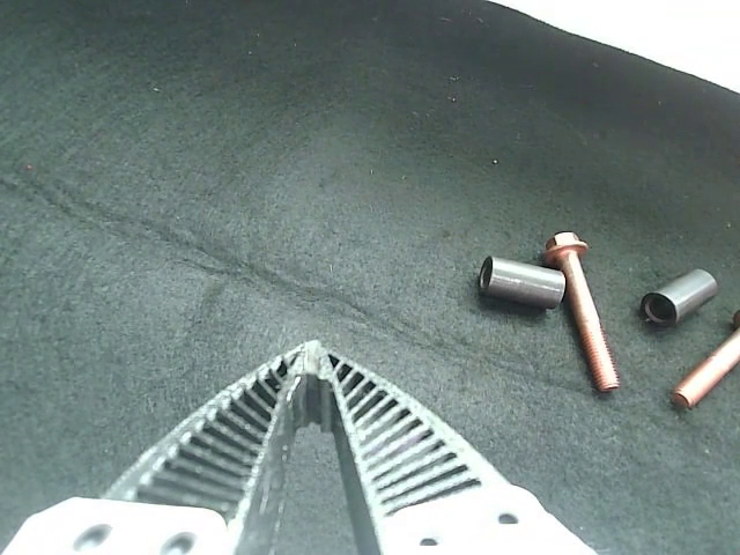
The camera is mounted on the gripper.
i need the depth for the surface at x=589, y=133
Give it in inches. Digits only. 12
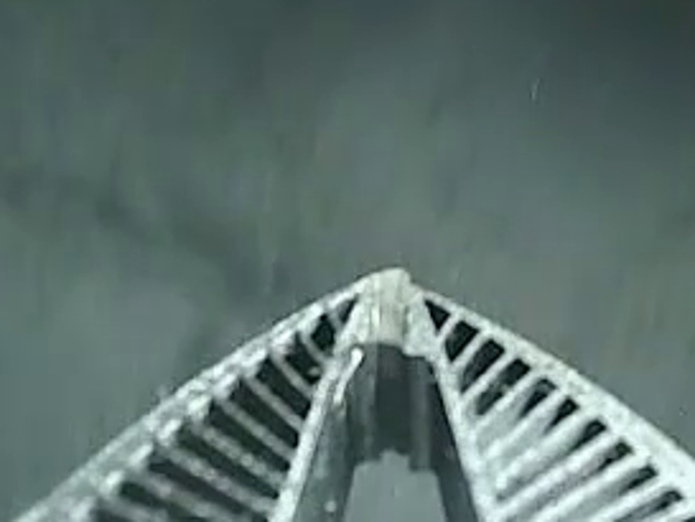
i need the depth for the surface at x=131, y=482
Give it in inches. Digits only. 4
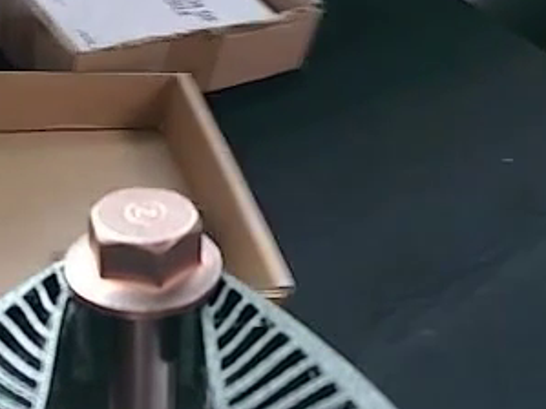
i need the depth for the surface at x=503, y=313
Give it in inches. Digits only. 19
